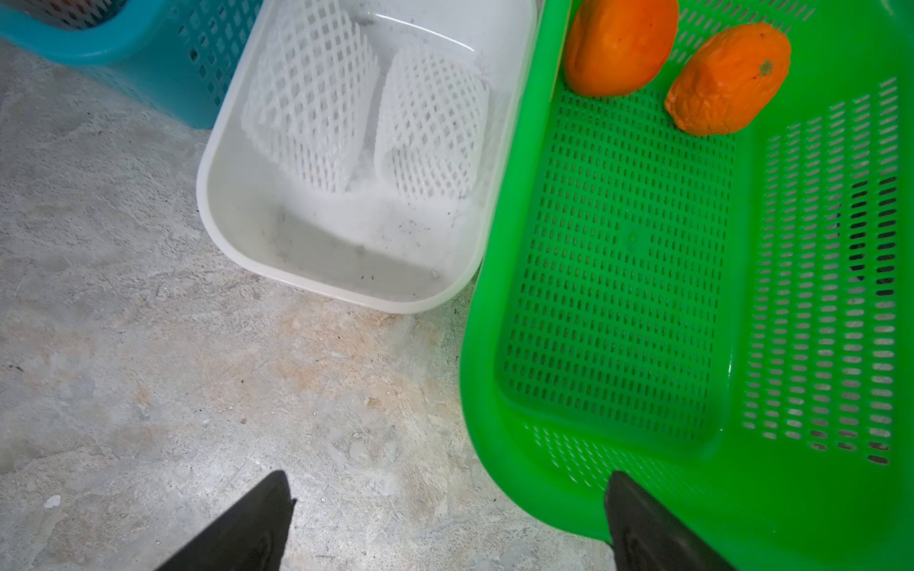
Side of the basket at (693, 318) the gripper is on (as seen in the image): left
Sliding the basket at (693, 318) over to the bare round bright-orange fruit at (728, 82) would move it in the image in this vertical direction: up.
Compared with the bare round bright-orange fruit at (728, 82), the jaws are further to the left in the image.
